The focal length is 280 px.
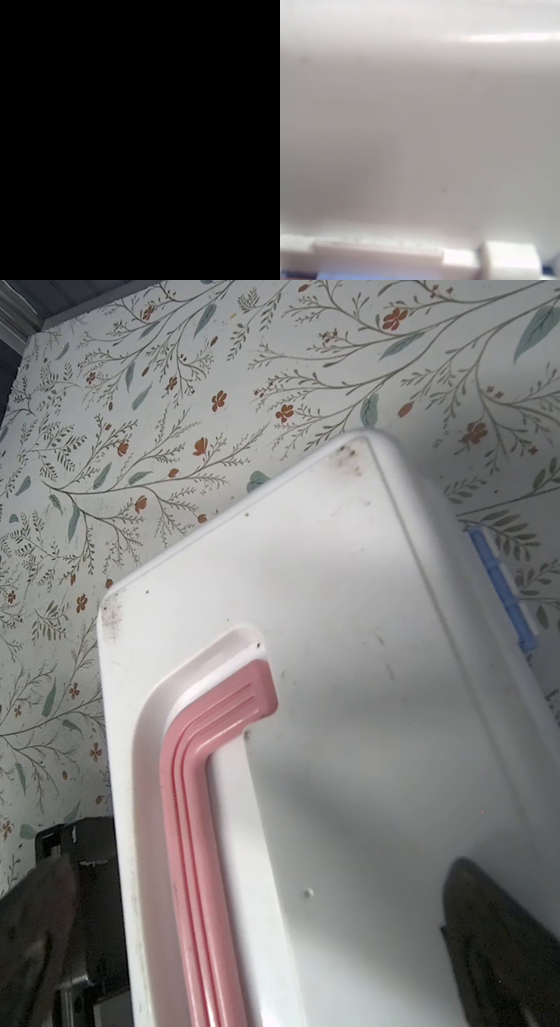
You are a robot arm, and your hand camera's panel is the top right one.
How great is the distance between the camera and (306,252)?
6.3 centimetres

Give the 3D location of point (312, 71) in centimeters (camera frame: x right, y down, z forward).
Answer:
(-1.8, -1.1, 4.8)

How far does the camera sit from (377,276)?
0.222ft

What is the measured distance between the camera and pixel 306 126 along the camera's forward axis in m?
0.052

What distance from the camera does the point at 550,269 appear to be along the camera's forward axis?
2.90 inches

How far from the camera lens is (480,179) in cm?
6.0

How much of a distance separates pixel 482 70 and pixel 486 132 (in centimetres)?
1.1

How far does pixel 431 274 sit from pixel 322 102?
0.151 ft

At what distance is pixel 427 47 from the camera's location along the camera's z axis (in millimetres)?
49

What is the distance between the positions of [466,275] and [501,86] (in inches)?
1.67

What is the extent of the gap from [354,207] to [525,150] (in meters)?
0.037

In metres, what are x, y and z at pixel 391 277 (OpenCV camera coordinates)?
(-0.007, 0.032, 0.068)

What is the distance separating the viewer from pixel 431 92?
0.167 ft

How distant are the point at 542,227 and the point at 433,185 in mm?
27

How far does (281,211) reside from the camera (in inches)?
2.42

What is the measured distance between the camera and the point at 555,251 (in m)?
0.072

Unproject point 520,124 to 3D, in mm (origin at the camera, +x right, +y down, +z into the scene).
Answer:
(18, -2, 55)

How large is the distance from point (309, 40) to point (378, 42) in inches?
0.44
